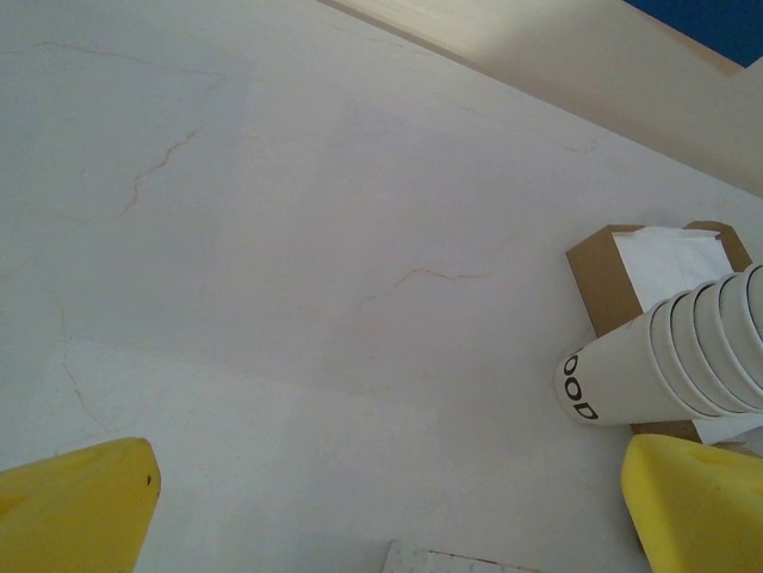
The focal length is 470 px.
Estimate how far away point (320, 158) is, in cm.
40.8
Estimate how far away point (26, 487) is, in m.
0.071
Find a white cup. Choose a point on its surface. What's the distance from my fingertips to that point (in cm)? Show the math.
Where the fingertips would meet: at (389, 460), depth ≈ 9.4 cm
White cup: at (713, 343), depth ≈ 27.7 cm
Forward = object depth − fingertip depth = 27.7 − 9.4 = 18.3 cm
Right of the fingertips ≈ 19.7 cm
Down from the fingertips ≈ -0.1 cm
Distance = √(forward² + right² + down²) = √(18.3² + 19.7² + (-0.1)²) = 26.9 cm
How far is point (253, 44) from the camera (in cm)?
43.1
